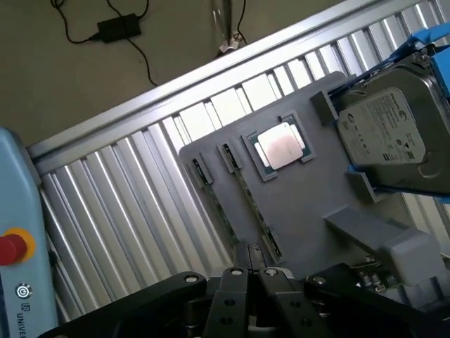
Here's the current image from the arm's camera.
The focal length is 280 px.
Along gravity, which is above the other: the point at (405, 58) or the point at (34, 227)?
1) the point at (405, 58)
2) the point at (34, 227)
1
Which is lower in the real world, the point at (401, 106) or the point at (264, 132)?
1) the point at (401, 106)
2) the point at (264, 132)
2
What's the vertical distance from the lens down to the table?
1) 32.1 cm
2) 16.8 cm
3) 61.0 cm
1
